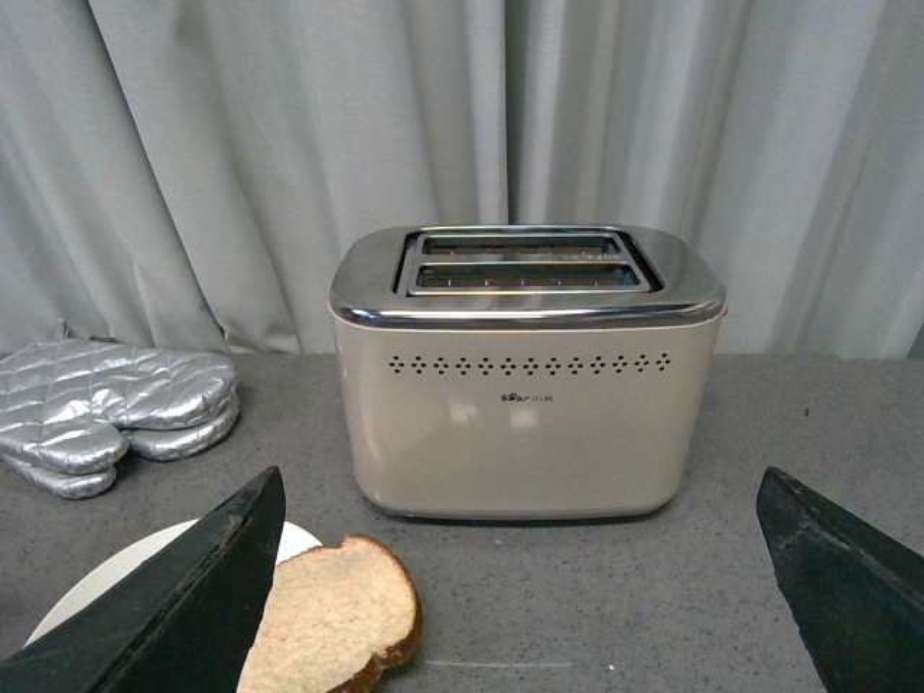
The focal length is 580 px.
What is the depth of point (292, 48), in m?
0.49
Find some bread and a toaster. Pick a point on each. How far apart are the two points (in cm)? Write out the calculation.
Bread: pixel (341, 614), depth ≈ 33.2 cm
Toaster: pixel (524, 364), depth ≈ 34.0 cm
Gap in the image plane ≈ 18.0 cm
Depth gap = 34.0 - 33.2 = 0.8 cm
Distance = √(gap in the image plane² + depth gap²) = √(18.0² + 0.8²) = 18.0 cm
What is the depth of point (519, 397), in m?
0.35
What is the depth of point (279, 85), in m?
0.51
